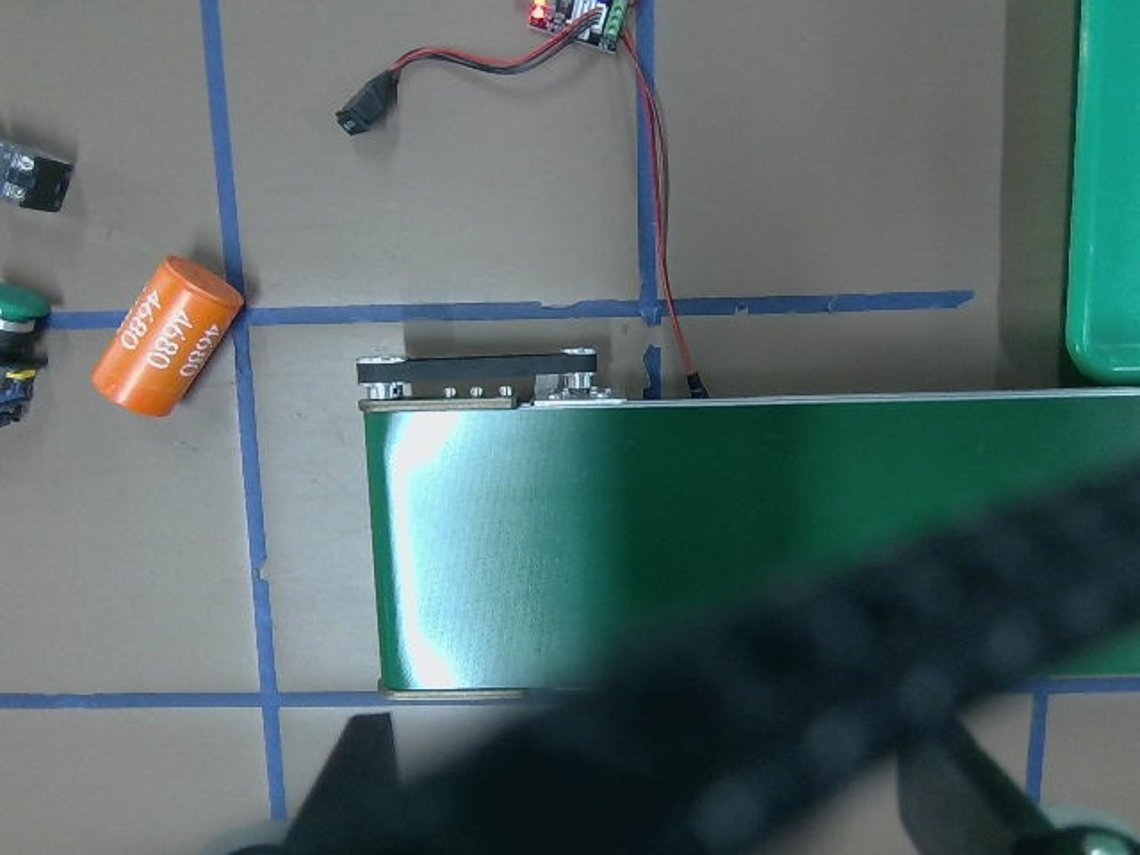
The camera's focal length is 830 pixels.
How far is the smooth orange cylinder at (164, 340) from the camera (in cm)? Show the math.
True size ≈ 8.8 cm
Endpoints: (121, 405), (210, 272)
Size in pixels = √((210 - 121)² + (405 - 272)²) = 160 px
Distance = focal length × true size / size in pixels = 830 × 8.8 / 160 = 45.7 cm
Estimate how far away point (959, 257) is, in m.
0.471
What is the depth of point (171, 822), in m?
0.534
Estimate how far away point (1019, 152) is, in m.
0.462
